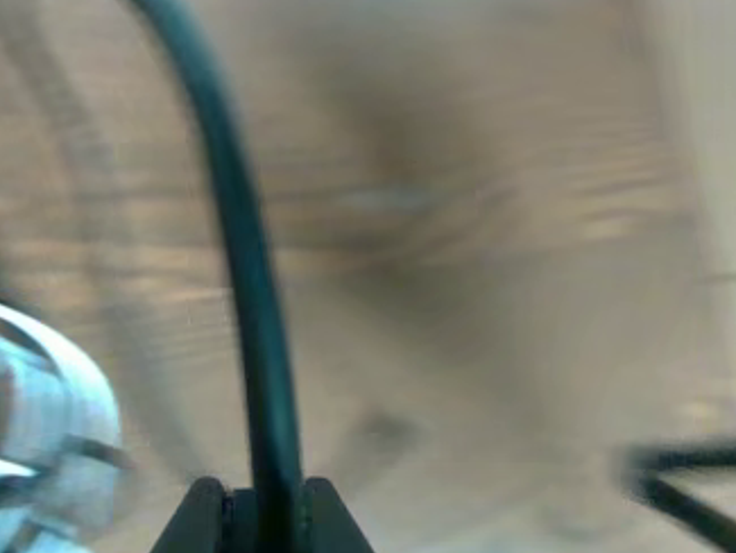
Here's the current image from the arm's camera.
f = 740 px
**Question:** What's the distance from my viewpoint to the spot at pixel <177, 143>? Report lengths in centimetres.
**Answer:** 36.3

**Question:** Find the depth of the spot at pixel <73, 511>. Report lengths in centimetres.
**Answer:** 29.3

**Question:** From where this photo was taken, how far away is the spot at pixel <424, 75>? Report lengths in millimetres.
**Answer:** 529

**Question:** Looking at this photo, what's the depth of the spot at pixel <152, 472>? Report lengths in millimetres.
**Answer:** 322

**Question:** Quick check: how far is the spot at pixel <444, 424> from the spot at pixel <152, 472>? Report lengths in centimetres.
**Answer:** 21.0

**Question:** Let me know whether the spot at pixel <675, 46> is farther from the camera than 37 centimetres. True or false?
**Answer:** True

